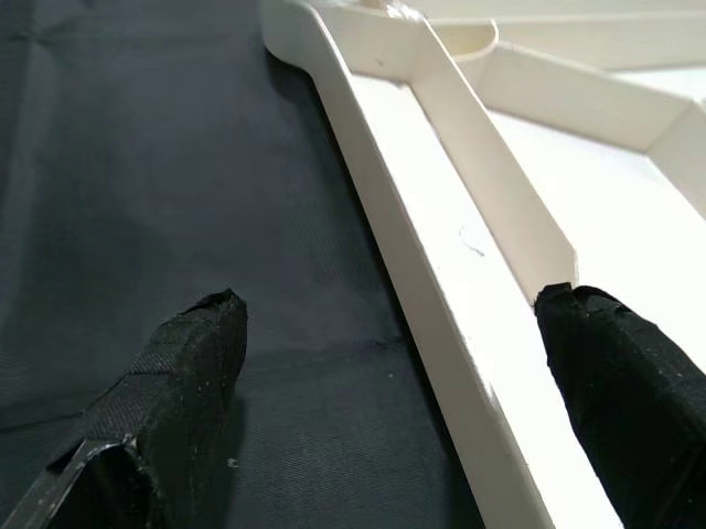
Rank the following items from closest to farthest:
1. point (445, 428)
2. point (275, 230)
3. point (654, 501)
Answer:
point (654, 501) → point (445, 428) → point (275, 230)

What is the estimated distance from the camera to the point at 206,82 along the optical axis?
9.39 inches

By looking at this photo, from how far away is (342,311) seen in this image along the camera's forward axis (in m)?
0.170

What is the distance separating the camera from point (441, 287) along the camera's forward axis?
13.3cm

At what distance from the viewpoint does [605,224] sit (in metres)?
0.230

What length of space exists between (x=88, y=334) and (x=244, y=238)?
0.064 m

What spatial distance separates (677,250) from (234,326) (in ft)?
0.773

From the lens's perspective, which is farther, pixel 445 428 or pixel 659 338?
pixel 445 428

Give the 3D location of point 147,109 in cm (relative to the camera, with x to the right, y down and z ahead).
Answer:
(-10.2, -7.4, 22.0)

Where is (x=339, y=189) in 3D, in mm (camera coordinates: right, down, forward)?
(-7, -33, 207)

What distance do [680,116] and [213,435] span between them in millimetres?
297

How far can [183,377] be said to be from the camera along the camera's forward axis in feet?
0.225

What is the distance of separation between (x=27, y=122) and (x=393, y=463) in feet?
0.703

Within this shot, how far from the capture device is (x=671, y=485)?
0.207 feet

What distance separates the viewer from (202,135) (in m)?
0.214

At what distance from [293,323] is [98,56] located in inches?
7.62

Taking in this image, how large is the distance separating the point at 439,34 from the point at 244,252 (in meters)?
0.165

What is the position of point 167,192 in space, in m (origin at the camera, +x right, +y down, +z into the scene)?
(-0.079, -0.029, 0.190)

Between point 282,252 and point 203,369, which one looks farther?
point 282,252

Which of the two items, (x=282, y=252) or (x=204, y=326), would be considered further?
(x=282, y=252)

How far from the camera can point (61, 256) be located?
165 millimetres

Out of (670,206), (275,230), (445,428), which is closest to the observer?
(445,428)

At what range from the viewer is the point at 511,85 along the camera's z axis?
0.831 ft
